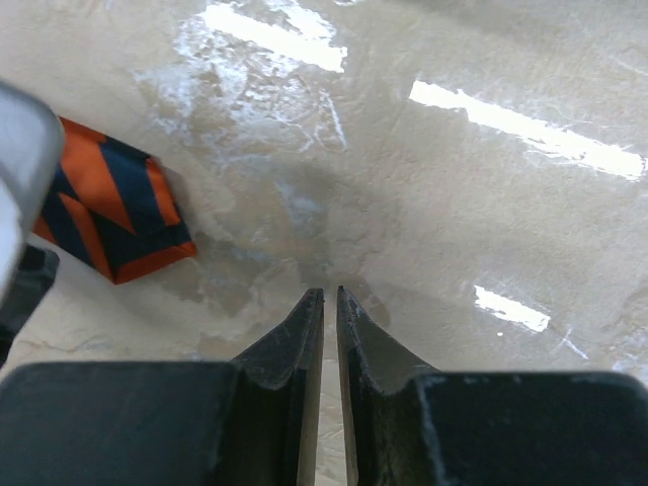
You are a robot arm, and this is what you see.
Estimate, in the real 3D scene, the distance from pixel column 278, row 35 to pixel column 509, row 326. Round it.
0.15 meters
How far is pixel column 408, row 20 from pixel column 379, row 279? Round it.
0.10 meters
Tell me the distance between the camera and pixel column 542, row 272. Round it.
0.16 meters
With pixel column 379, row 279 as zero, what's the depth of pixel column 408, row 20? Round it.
-0.03 meters
